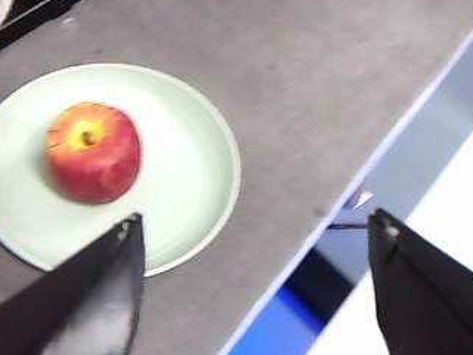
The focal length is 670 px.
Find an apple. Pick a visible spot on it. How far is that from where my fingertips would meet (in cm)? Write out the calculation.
Where the fingertips would meet: at (257, 234), depth: about 13.3 cm
Apple: at (90, 148), depth: about 48.0 cm
Forward = object depth - fingertip depth = 48.0 - 13.3 = 34.7 cm
Right of the fingertips: about -11.9 cm
Down from the fingertips: about 0.9 cm
Total distance = sqrt(forward^2 + right^2 + down^2) = sqrt(34.7^2 + (-11.9)^2 + 0.9^2) = 36.7 cm
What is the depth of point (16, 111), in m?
0.543
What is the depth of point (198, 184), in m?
0.545
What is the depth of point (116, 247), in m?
0.102
